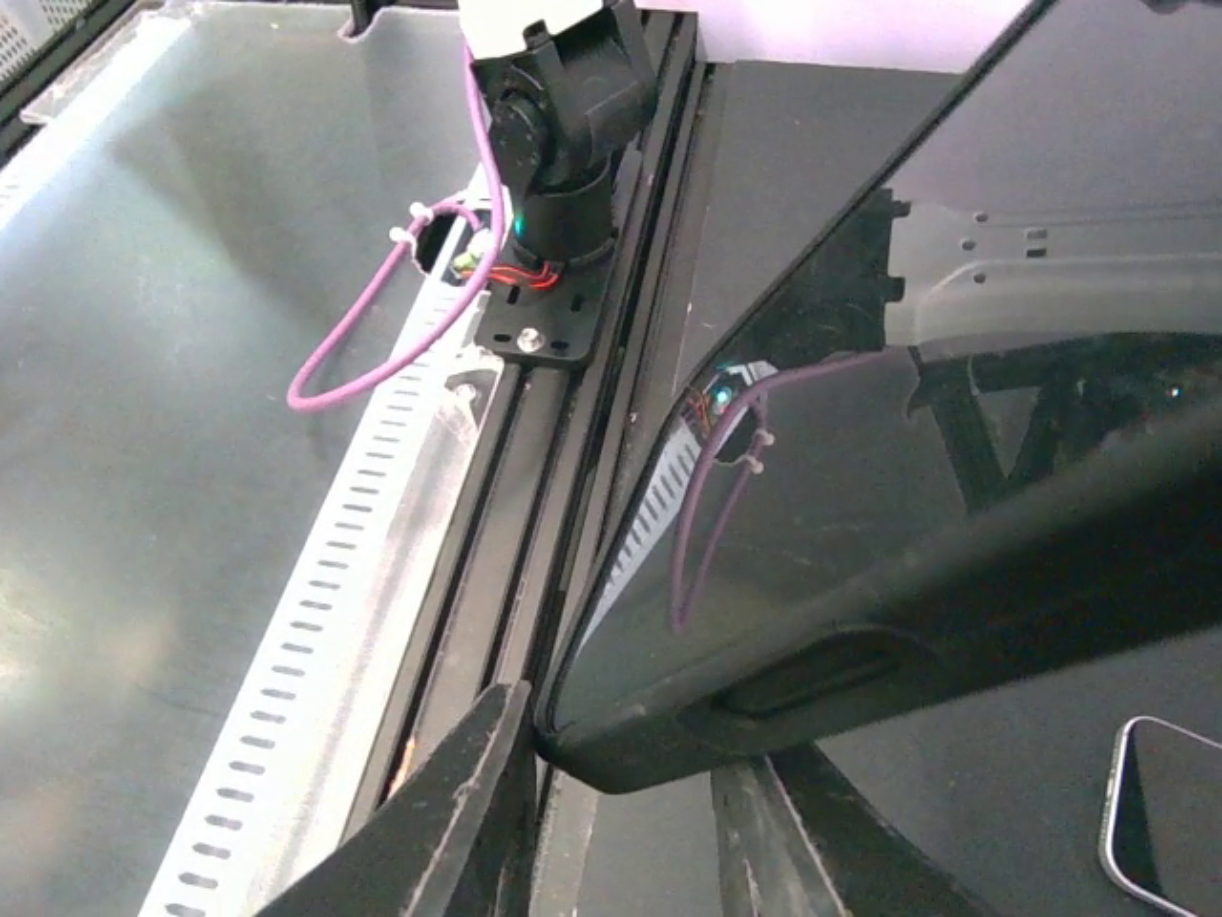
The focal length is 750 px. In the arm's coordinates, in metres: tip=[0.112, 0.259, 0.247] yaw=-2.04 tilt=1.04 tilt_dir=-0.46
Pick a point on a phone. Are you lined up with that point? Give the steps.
Phone: pixel (1159, 845)
Where the gripper would land if lowered straight down: (625, 721)
Error right in the image ≈ 0.206 m
Error up in the image ≈ 0.012 m, after correcting for the viewing angle (in raw pixels, the point is below the landing spot)
Image right, in the arm's axes = (cos(yaw), sin(yaw)) = (cos(-2.04), sin(-2.04)) = (-0.452, -0.892)
Image up, in the arm's axes = (-sin(yaw), cos(yaw)) = (0.892, -0.452)
Move = error right * image right + error up * image up = 0.206 * (-0.452, -0.892) + 0.012 * (0.892, -0.452) = (-0.082, -0.189) m
Goal = tip + move = (0.112, 0.259) + (-0.082, -0.189) = (0.030, 0.070) m
Length of the move = sqrt((-0.082)^2 + (-0.189)^2) = 0.206 m
Lined up (within 0.02 m)? 0.206 >= 0.02, so no
